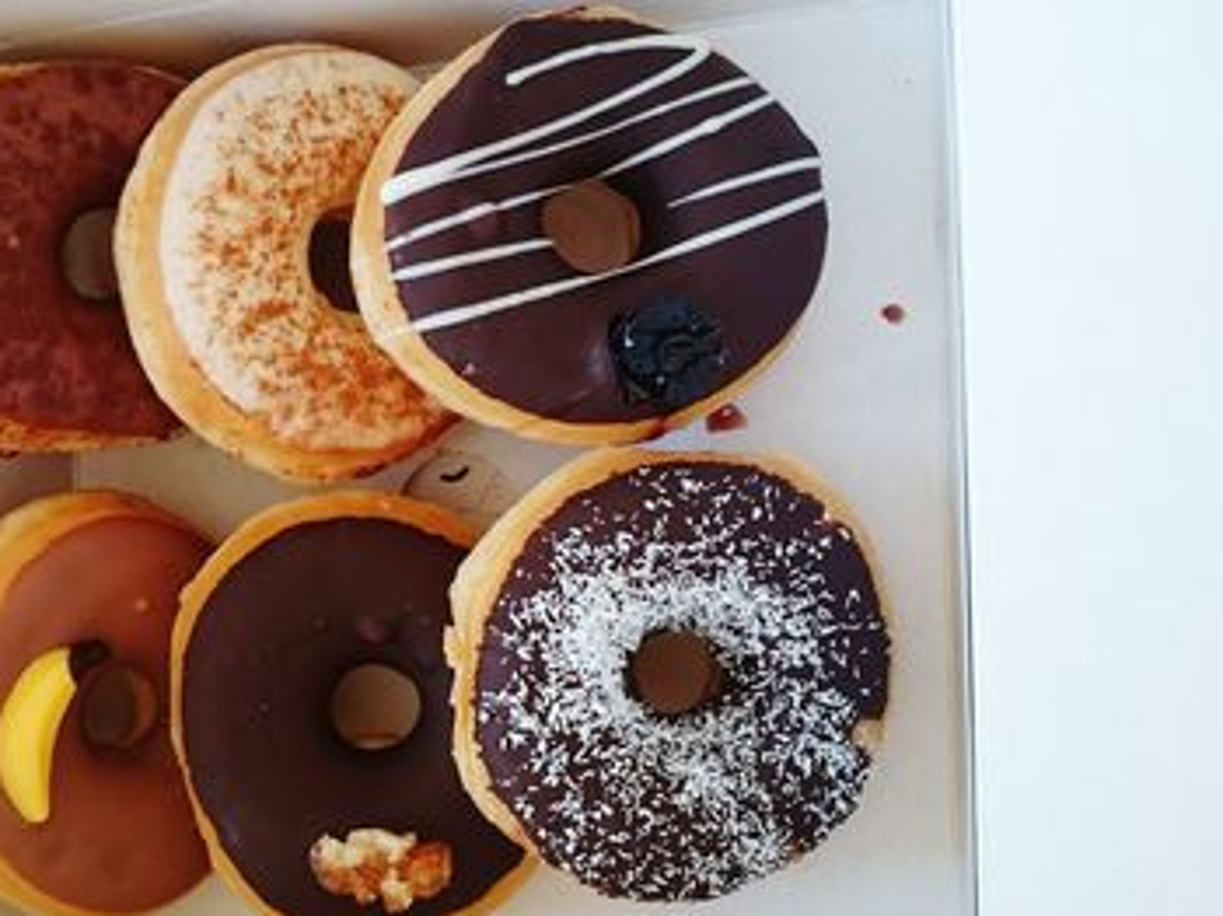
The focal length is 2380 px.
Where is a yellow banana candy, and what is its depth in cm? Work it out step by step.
Location: (33, 732)
Opposite edges: (22, 816), (54, 648)
Apparent span = sqrt((54 - 22)^2 + (816 - 648)^2) = 171 px
Physical span ≈ 3.5 cm
Depth = focal length * physical span / apparent span = 2380 * 3.5 / 171 = 48.7 cm
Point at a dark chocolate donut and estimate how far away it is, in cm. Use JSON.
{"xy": [291, 742], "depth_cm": 48.3}
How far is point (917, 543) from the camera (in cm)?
48.1
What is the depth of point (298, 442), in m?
0.477
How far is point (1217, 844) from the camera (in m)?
0.355
